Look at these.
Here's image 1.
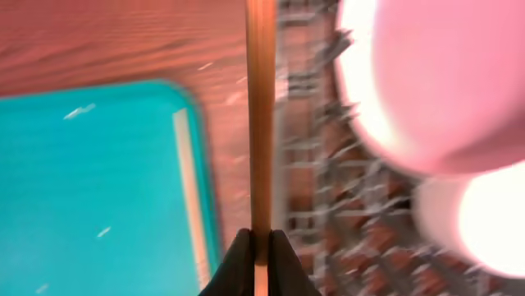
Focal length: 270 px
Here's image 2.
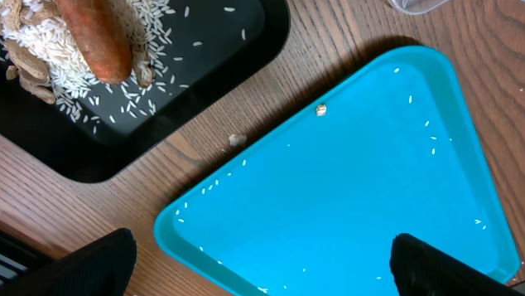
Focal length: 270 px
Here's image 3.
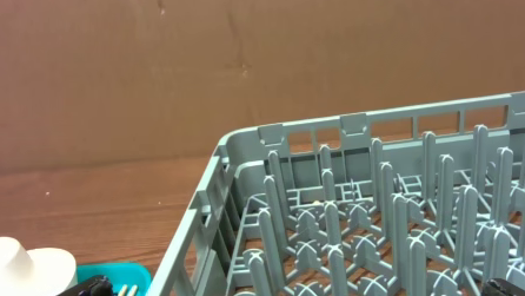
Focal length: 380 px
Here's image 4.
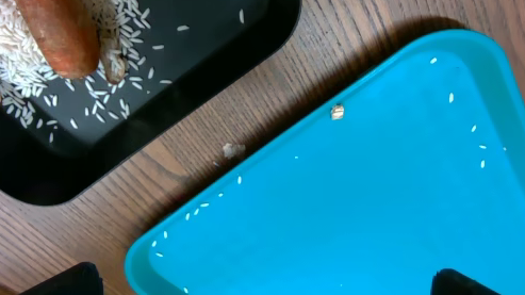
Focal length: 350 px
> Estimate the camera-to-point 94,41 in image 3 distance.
approx. 0.61 m
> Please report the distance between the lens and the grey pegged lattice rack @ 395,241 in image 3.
approx. 0.30 m
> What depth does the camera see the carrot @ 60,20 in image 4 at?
approx. 0.16 m
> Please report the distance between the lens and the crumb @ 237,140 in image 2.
approx. 0.23 m
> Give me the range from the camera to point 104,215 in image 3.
approx. 0.55 m
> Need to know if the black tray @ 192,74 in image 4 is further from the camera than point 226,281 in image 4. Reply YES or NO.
NO
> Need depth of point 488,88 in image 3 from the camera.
approx. 0.54 m
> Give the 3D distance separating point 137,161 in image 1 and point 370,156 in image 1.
approx. 0.25 m
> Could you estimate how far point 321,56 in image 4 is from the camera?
approx. 0.21 m
